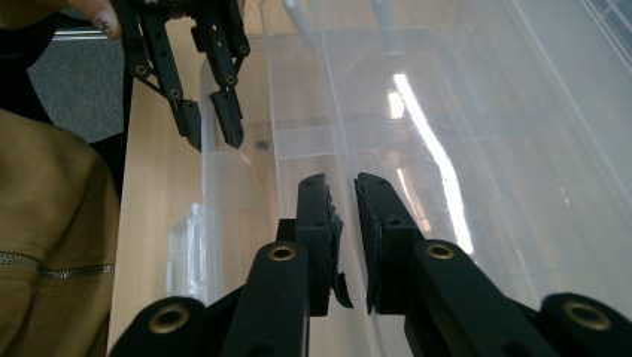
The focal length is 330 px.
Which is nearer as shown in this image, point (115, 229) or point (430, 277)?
point (430, 277)

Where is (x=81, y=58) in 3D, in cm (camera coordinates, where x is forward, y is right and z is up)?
(110.1, -80.2, 41.1)

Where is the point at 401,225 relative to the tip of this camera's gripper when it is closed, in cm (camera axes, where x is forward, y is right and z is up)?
(-3.6, 1.1, -0.4)

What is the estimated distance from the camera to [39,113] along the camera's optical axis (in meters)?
0.42

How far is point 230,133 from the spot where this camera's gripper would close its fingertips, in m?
0.14

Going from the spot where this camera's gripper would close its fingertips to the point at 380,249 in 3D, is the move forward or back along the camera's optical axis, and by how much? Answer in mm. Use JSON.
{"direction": "back", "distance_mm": 35}

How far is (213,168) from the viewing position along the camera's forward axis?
0.20m

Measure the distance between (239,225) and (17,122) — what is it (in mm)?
206

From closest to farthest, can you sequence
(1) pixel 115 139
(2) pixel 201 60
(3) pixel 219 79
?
(3) pixel 219 79 → (2) pixel 201 60 → (1) pixel 115 139

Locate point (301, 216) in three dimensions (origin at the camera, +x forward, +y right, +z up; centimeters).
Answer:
(8.2, -0.3, -1.0)

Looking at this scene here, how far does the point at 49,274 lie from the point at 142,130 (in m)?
0.15

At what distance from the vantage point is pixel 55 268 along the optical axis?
10.55 inches

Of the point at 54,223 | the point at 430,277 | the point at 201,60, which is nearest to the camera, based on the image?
the point at 430,277

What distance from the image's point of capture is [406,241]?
0.248ft

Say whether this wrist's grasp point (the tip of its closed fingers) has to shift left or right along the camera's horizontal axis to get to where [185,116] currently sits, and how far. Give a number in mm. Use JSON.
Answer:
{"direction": "left", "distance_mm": 93}

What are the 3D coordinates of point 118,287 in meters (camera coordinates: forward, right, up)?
(0.256, -0.157, -0.087)

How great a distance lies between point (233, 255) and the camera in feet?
0.90

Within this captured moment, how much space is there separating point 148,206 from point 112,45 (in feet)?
3.73

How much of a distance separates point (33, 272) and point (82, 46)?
1.21 meters

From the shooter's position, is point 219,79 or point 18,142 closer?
point 219,79

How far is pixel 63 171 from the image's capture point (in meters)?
0.28

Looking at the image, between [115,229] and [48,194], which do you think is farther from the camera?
[115,229]

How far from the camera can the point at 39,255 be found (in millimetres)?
229

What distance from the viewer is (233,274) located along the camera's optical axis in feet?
0.88

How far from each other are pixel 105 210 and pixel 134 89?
129 millimetres

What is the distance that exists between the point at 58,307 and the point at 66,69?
1.14 meters

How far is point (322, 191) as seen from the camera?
0.10 m
